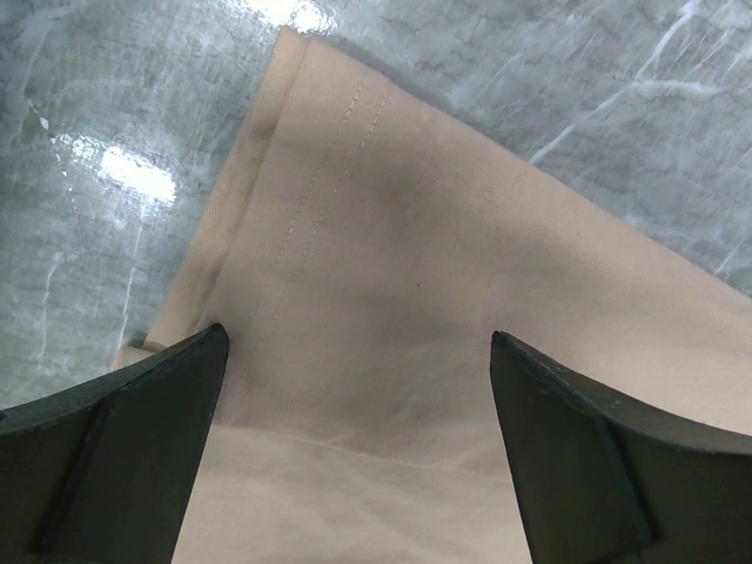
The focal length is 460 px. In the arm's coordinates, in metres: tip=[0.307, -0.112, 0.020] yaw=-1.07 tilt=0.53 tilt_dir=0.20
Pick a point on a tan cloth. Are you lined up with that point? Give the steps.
Tan cloth: at (371, 235)
Going straight down, the gripper lands at: (351, 324)
Error right in the picture ≈ 0.006 m
Error up in the picture ≈ 0.032 m
Picture right, in the arm's axes = (cos(yaw), sin(yaw)) = (cos(-1.07), sin(-1.07)) = (0.480, -0.877)
Picture up, in the arm's axes = (-sin(yaw), cos(yaw)) = (0.877, 0.480)
Move = error right * picture right + error up * picture up = 0.006 * (0.480, -0.877) + 0.032 * (0.877, 0.480) = (0.031, 0.010) m
Goal = tip + move = (0.307, -0.112) + (0.031, 0.010) = (0.338, -0.102) m
Length of the move = sqrt(0.031^2 + 0.010^2) = 0.033 m
Lined up (within 0.02 m)? 0.033 >= 0.02, so no
